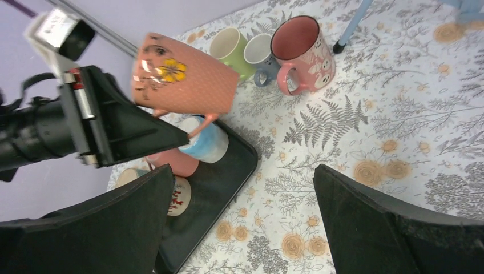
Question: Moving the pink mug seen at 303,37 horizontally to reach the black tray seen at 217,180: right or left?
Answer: left

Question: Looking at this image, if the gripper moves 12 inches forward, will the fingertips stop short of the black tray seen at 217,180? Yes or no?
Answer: no

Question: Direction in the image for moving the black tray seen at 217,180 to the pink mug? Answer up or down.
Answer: up

